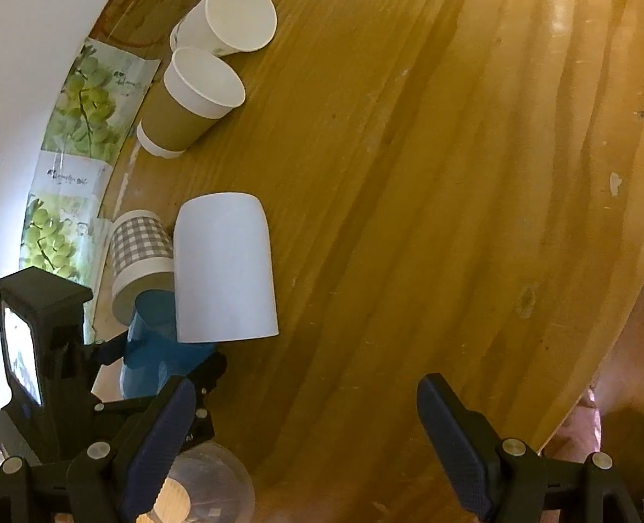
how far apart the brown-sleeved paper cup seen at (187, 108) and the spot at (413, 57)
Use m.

0.165 m

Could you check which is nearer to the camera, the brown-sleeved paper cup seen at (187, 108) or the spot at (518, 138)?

The spot at (518, 138)

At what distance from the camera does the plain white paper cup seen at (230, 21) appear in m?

0.215 m

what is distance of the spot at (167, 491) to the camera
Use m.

0.291 m

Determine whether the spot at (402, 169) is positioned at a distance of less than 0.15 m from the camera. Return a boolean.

False

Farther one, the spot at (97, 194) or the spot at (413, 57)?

The spot at (97, 194)

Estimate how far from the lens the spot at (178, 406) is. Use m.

0.095 m

